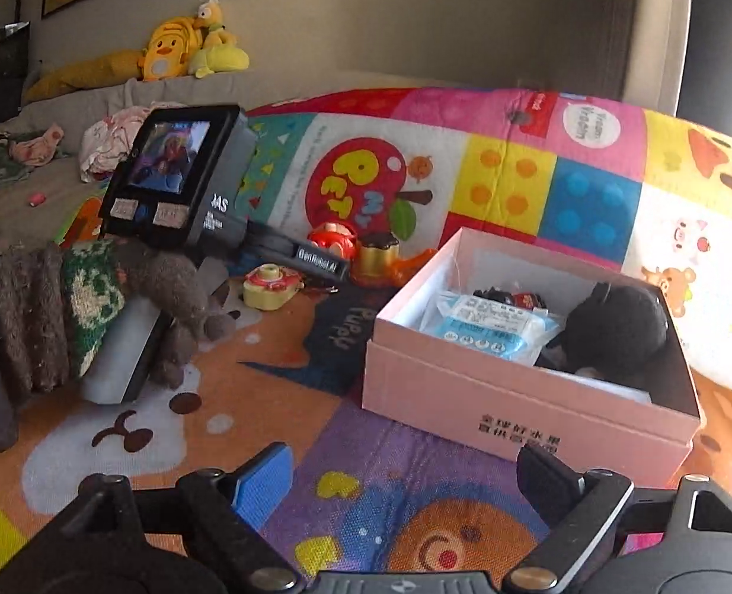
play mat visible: True
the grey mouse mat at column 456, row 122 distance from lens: Not in this picture
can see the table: False
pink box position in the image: column 522, row 413
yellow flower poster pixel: Can't see any yellow flower poster
